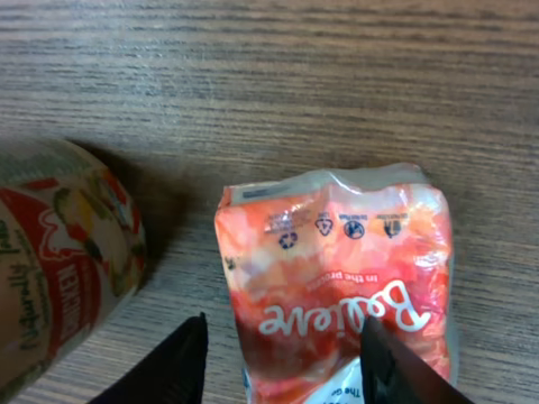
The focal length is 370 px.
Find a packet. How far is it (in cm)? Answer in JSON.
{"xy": [336, 235], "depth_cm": 8.5}
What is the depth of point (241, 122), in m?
0.106
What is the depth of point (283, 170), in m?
0.107
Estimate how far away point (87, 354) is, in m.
0.137
